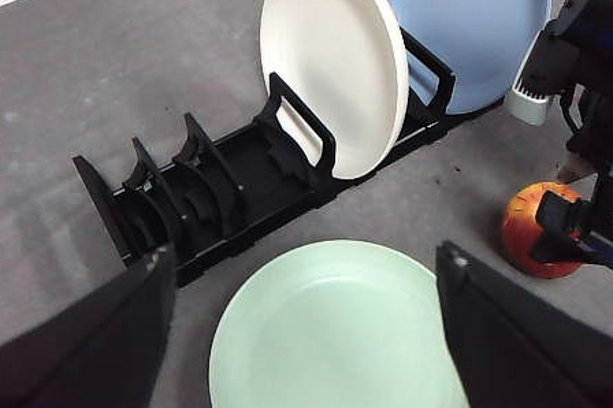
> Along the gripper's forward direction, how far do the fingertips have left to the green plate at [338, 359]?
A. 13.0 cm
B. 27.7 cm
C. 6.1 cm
B
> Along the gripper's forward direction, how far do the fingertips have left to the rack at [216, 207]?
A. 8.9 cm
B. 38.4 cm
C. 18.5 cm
B
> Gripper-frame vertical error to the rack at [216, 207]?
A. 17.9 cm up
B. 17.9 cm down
B
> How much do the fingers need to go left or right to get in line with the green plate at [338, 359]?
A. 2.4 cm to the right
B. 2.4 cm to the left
A
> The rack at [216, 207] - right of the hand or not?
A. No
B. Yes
A
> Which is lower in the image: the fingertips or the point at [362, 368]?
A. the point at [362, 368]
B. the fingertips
A
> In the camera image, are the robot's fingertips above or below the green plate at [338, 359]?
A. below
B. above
B
